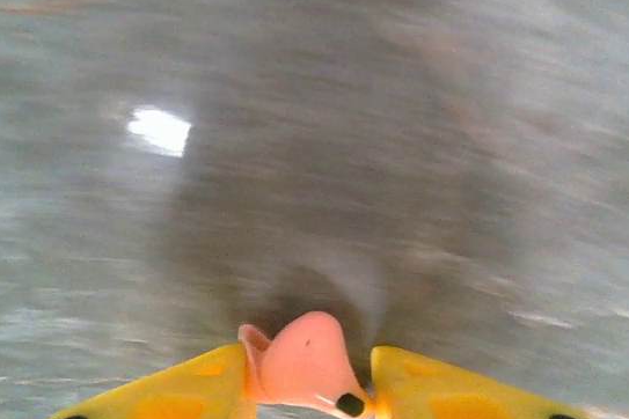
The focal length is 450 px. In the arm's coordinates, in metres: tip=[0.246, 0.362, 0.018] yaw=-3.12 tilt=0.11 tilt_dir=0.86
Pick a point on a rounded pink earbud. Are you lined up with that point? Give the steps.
Rounded pink earbud: at (301, 357)
Going straight down, the gripper lands at: (318, 366)
Offset right in the image ≈ -0.002 m
Offset up in the image ≈ 0.015 m
Image right, in the arm's axes = (cos(yaw), sin(yaw)) = (cos(-3.12), sin(-3.12)) = (-1.000, -0.022)
Image up, in the arm's axes = (-sin(yaw), cos(yaw)) = (0.022, -1.000)
Move = offset right × image right + offset up × image up = -0.002 × (-1.000, -0.022) + 0.015 × (0.022, -1.000) = (0.002, -0.015) m
New position = tip + move = (0.246, 0.362) + (0.002, -0.015) = (0.248, 0.347) m
Length of the move = √(0.002² + (-0.015)²) = 0.015 m
Lined up (within 0.02 m)? 0.015 < 0.02, so yes
